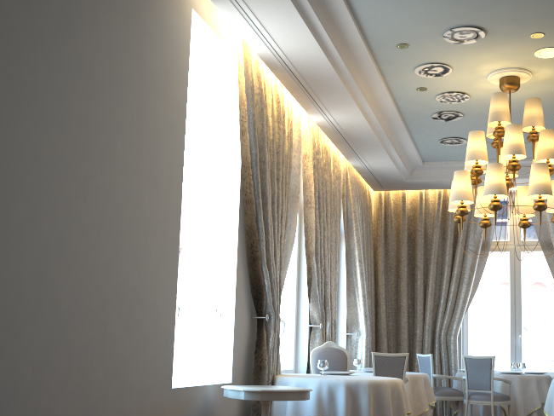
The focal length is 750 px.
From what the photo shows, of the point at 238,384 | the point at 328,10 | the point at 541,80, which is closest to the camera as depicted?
the point at 328,10

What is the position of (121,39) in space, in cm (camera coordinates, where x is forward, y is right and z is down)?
(556, -112, -121)

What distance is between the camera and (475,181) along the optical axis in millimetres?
8710

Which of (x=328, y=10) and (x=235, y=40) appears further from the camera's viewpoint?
(x=235, y=40)

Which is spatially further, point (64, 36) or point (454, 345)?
point (454, 345)

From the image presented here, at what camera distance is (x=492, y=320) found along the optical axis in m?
19.4

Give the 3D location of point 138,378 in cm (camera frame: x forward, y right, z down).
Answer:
(564, -104, 128)

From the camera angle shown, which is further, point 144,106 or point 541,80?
point 541,80

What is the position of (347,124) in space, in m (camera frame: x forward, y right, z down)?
(9.98, 0.93, -1.09)

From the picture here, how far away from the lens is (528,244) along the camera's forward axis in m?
13.4

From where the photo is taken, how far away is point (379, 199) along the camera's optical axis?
45.7 feet

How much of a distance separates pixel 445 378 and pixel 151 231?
27.6 ft

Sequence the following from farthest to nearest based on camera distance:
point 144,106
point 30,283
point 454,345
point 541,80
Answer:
1. point 454,345
2. point 541,80
3. point 144,106
4. point 30,283

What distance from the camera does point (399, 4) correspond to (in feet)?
23.3

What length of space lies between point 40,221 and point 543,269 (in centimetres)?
1698

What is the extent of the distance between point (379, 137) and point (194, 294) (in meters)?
4.10

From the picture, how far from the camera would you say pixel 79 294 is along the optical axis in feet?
16.2

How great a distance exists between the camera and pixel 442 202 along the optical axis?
13706mm

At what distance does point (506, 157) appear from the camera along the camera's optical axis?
8198mm

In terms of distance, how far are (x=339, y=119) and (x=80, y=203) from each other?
17.5ft

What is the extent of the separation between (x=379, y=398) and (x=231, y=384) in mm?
1508

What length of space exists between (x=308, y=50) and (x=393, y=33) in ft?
2.97

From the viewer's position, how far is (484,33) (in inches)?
298
